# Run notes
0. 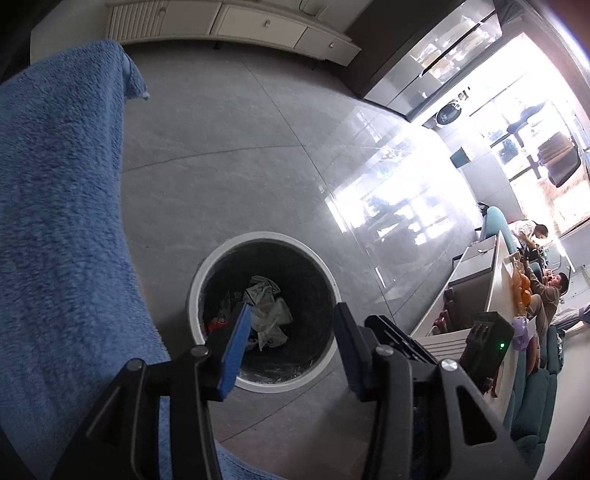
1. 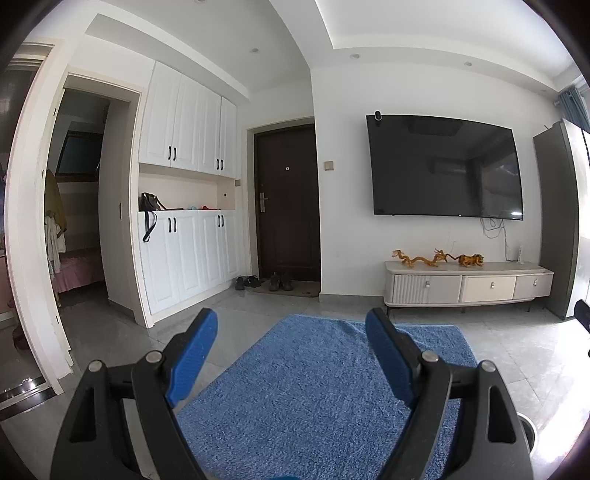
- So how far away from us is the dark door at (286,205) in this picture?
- The estimated depth of the dark door at (286,205) from the camera is 270.7 cm.
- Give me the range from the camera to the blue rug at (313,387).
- From the lens, the blue rug at (313,387) is about 40.0 cm away.
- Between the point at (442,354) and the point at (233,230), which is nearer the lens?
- Between the point at (233,230) and the point at (442,354), the one more in the foreground is the point at (442,354).
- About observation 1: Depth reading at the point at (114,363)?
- The point at (114,363) has a depth from the camera of 97.7 cm.
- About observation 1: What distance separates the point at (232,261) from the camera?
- The camera sees the point at (232,261) at a depth of 261.7 cm.
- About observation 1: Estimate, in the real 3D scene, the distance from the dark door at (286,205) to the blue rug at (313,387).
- The straight-line distance between the dark door at (286,205) and the blue rug at (313,387) is 244.4 cm.
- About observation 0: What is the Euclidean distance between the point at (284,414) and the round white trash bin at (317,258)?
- The segment joining the point at (284,414) and the round white trash bin at (317,258) has a length of 44.3 cm.
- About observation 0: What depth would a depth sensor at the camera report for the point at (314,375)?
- The distance from the camera to the point at (314,375) comes out to 29.7 cm.
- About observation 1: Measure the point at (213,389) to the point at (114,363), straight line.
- Measured point to point, the point at (213,389) and the point at (114,363) are 122.6 cm apart.
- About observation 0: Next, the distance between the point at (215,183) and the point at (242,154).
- The point at (242,154) lies at a distance from the point at (215,183) of about 16.9 cm.
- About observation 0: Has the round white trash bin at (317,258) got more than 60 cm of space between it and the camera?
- no
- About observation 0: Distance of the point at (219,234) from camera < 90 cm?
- yes
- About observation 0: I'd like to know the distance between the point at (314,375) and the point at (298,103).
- Measured in 3D, the distance from the point at (314,375) to the point at (298,103) is 121.3 cm.
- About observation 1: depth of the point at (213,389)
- The distance between the lens and the point at (213,389) is 38.2 cm.
